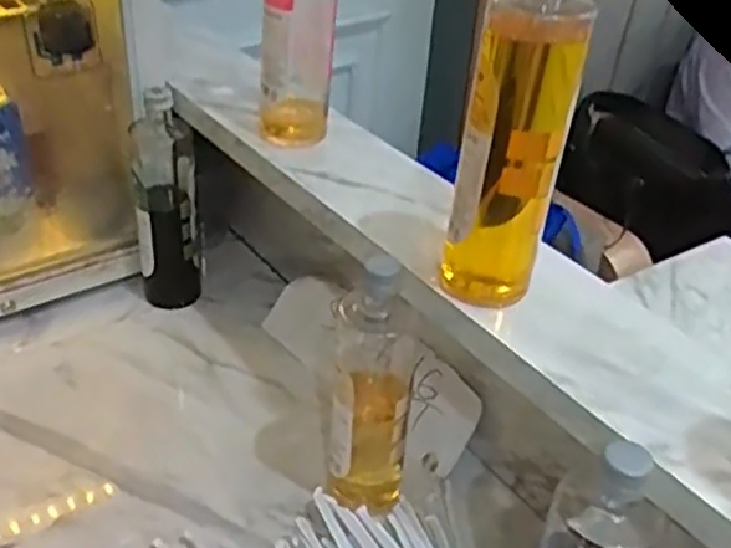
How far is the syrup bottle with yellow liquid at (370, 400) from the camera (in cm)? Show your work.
Edges: (380, 254), (363, 507)
True size: about 22.6 cm
Size in pixels = sqrt((380 - 363)^2 + (507 - 254)^2) = 254 px
Focal length: about 830 px
Depth = focal length * true size / size in pixels = 830 * 22.6 / 254 = 73.9 cm
